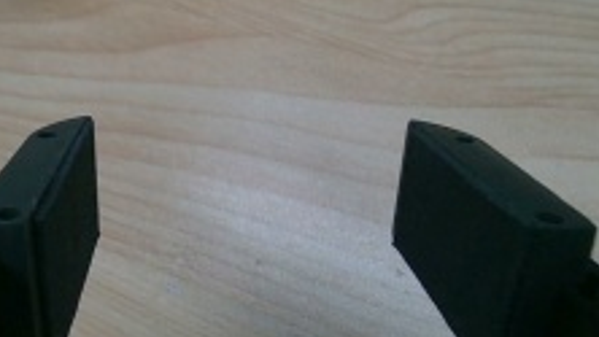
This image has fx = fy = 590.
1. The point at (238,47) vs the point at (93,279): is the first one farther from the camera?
yes
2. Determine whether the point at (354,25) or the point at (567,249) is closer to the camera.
the point at (567,249)
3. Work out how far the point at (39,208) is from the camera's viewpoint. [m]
0.071 m
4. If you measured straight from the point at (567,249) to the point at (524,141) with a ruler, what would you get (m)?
0.090 m
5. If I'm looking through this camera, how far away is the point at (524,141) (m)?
0.162 m
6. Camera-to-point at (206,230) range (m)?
0.153 m
